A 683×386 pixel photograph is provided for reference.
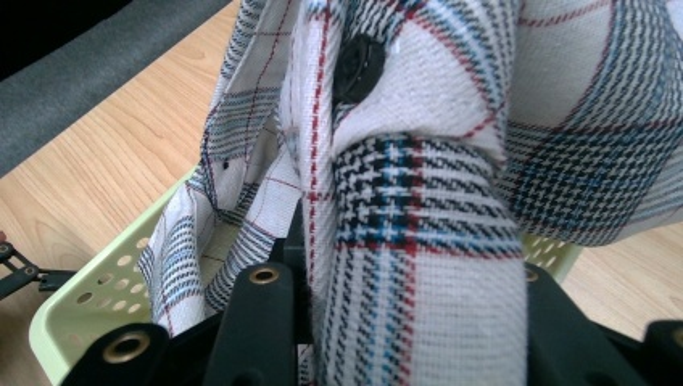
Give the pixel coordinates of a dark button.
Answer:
(358, 61)

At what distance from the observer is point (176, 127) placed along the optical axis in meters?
0.345

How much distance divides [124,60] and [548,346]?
133.0 centimetres

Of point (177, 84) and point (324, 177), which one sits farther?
point (177, 84)

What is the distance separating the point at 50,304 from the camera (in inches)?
7.92

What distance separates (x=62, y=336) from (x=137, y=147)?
192 millimetres

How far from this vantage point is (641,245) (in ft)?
0.885

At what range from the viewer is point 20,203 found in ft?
1.061

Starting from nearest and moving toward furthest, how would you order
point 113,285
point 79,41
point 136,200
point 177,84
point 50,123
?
point 113,285 < point 136,200 < point 177,84 < point 50,123 < point 79,41

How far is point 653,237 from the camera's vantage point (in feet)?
0.891

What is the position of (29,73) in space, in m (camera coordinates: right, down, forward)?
(-0.982, -0.378, 1.099)

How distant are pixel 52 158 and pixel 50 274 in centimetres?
14.0

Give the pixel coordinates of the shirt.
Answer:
(419, 242)

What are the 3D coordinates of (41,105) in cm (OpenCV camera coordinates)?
(-90.0, -26.3, 104.3)

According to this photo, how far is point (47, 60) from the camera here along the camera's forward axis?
1.114 metres

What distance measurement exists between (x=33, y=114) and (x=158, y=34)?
0.439 meters

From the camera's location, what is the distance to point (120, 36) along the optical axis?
1132 mm

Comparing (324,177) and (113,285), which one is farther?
(113,285)

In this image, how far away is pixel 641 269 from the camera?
0.263 meters
